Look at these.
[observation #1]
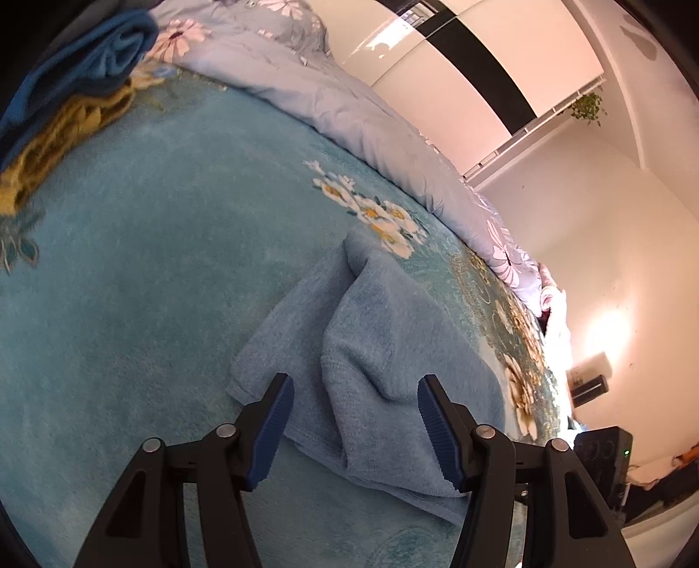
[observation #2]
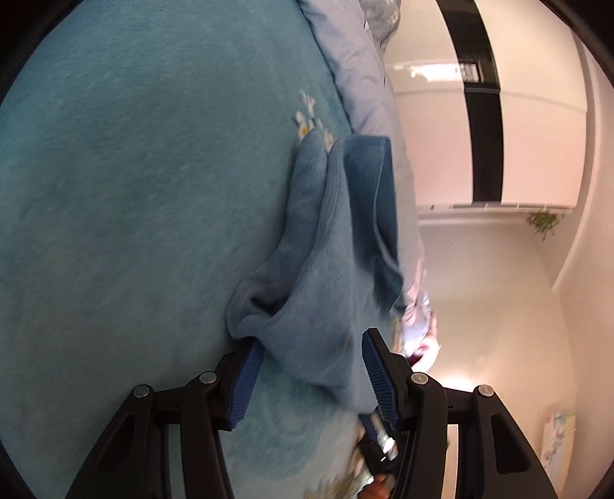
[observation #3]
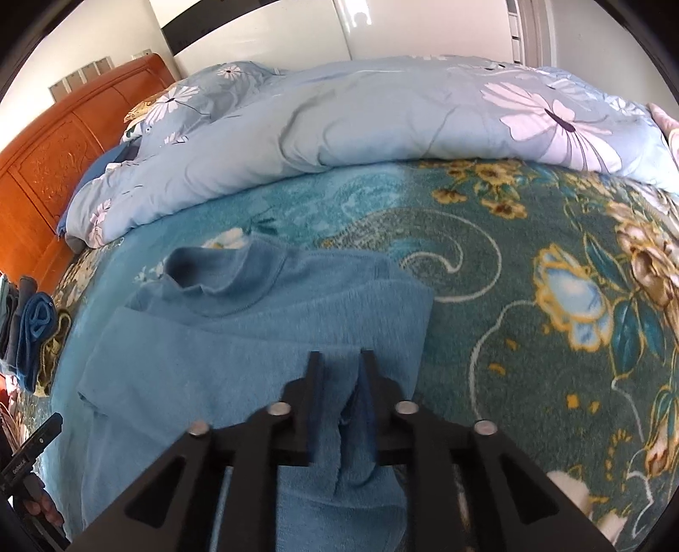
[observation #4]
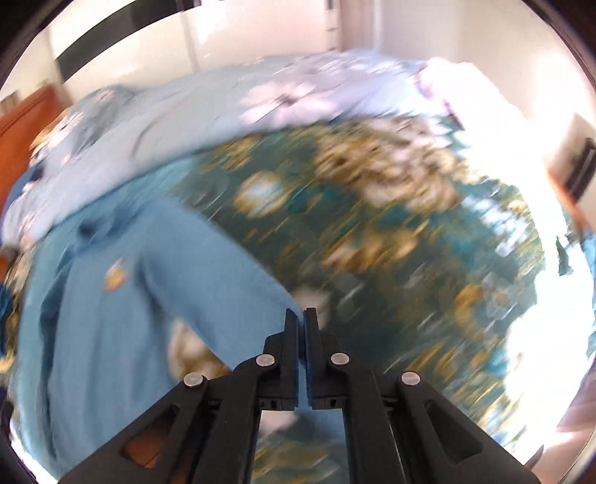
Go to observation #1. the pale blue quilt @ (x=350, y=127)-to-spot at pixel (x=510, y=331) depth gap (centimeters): 13.0
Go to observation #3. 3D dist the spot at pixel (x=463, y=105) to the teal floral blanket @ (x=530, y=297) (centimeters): 23.6
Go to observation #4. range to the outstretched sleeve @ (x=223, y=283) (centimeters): 20.1
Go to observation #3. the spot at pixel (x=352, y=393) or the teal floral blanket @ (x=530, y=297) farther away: teal floral blanket @ (x=530, y=297)
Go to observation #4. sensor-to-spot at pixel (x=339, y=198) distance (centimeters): 28.4
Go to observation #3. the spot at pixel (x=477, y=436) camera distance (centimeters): 6.0
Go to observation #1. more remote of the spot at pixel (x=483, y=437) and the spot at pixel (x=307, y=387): spot at pixel (x=307, y=387)
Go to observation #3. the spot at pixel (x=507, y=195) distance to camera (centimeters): 19.5
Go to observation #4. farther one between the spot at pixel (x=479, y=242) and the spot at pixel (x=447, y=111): spot at pixel (x=447, y=111)
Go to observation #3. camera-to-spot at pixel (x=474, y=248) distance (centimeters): 17.4
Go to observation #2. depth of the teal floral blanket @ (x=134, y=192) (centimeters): 6.5
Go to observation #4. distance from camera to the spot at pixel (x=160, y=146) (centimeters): 36.9
